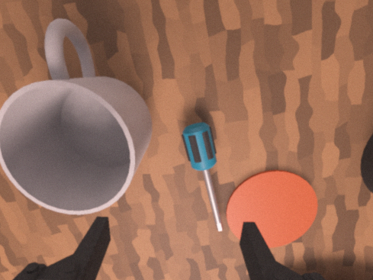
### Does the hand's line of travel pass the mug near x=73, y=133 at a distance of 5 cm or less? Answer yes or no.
no

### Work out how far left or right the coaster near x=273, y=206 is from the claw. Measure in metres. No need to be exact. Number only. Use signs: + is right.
0.10

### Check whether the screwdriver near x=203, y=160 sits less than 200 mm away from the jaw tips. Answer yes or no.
yes

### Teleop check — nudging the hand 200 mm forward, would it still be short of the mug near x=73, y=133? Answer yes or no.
no

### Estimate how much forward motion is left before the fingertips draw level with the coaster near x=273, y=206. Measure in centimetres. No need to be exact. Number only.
11

